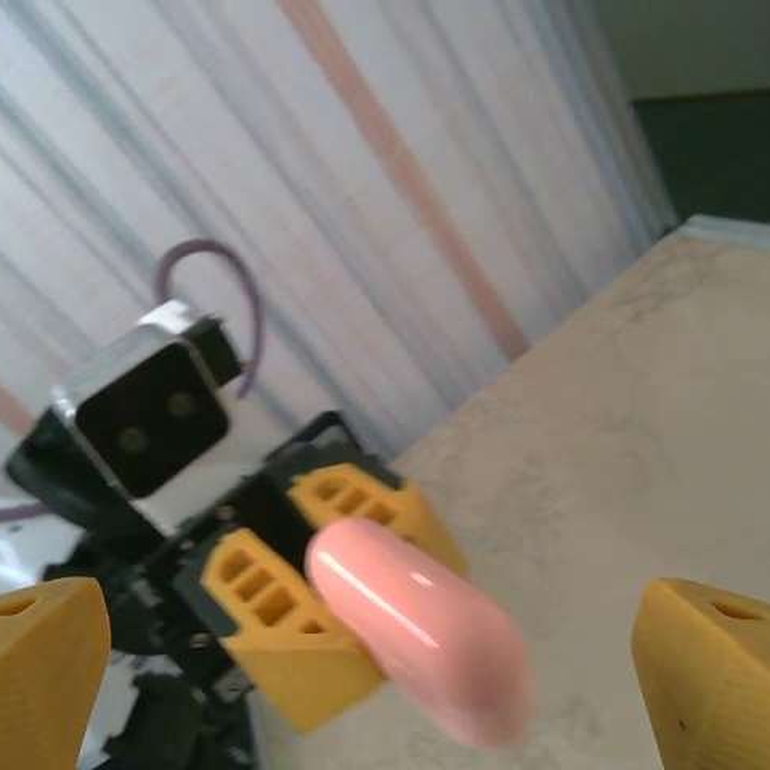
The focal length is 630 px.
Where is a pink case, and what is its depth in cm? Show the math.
Pixel: (441, 640)
Opposite edges: (325, 528), (529, 723)
Size in the image = √((529 − 325)² + (723 − 528)²) = 282 px
Physical size ≈ 6.2 cm
Depth = focal length × physical size ÷ size in the image = 630 × 6.2 ÷ 282 = 13.9 cm
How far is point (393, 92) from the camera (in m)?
0.709
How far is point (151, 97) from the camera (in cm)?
64.5
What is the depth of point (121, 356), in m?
0.194
